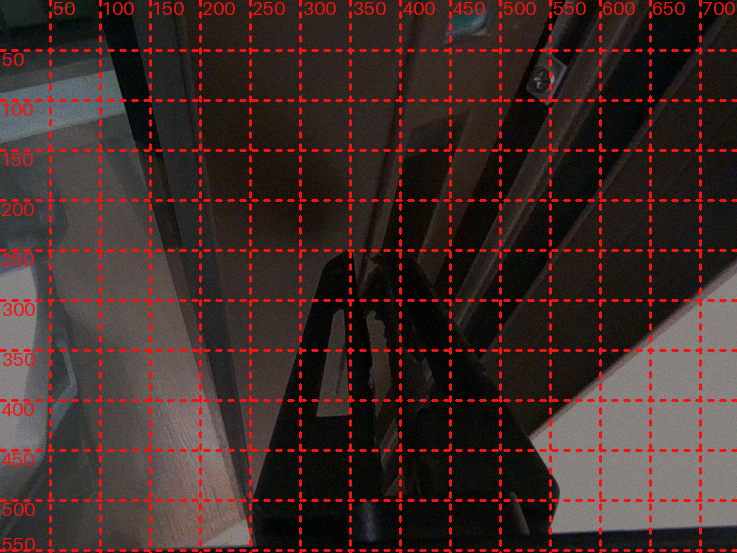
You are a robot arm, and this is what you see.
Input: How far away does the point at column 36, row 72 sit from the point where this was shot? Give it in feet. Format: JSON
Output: {"result_ft": 4.6}
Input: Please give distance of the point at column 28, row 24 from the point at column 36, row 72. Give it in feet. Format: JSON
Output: {"result_ft": 0.6}
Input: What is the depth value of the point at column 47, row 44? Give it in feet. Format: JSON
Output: {"result_ft": 4.8}
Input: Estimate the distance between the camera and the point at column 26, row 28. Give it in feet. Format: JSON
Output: {"result_ft": 4.7}
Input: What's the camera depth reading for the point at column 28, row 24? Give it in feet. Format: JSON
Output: {"result_ft": 4.7}
